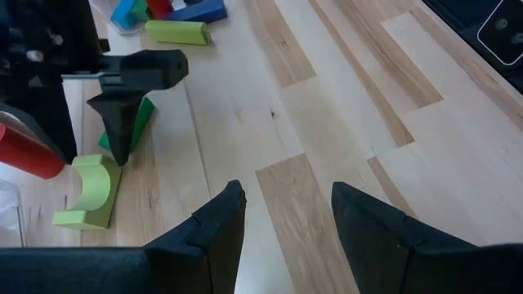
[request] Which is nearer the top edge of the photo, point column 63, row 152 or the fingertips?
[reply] Point column 63, row 152 is closer to the top edge than the fingertips.
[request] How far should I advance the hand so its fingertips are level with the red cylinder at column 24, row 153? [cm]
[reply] 12.1 cm from the fingertips.
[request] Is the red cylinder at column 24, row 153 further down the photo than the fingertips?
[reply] No.
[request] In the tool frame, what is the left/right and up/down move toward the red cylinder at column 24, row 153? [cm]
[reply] It's 22.4 cm left and 2.8 cm down in the gripper's frame.
